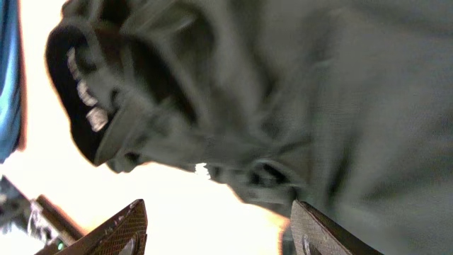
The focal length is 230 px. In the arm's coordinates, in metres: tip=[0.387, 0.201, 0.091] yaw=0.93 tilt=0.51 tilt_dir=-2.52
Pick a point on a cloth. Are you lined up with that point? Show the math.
Cloth: pixel (290, 91)
Spot straight below the gripper: (273, 153)
Error right in the picture ~ 0.006 m
Error up in the picture ~ 0.041 m
Picture right, in the arm's axes = (cos(yaw), sin(yaw)) = (cos(0.93), sin(0.93)) = (0.598, 0.802)
Picture up, in the arm's axes = (-sin(yaw), cos(yaw)) = (-0.802, 0.598)
Move = error right * picture right + error up * picture up = 0.006 * (0.598, 0.802) + 0.041 * (-0.802, 0.598) = (-0.029, 0.029) m
Goal = tip + move = (0.387, 0.201) + (-0.029, 0.029) = (0.358, 0.230) m
Distance to move = sqrt((-0.029)**2 + 0.029**2) = 0.041 m
Lined up (within 0.02 m)? 0.041 >= 0.02, so no
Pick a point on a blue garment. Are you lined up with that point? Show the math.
Blue garment: pixel (11, 16)
Spot straight below the gripper: (273, 153)
Error right in the picture ~ -0.408 m
Error up in the picture ~ 0.120 m
Picture right, in the arm's axes = (cos(yaw), sin(yaw)) = (cos(0.93), sin(0.93)) = (0.598, 0.802)
Picture up, in the arm's axes = (-sin(yaw), cos(yaw)) = (-0.802, 0.598)
Move = error right * picture right + error up * picture up = -0.408 * (0.598, 0.802) + 0.120 * (-0.802, 0.598) = (-0.340, -0.255) m
Goal = tip + move = (0.387, 0.201) + (-0.340, -0.255) = (0.047, -0.054) m
Distance to move = sqrt((-0.340)**2 + (-0.255)**2) = 0.425 m
Lined up (within 0.02 m)? 0.425 >= 0.02, so no
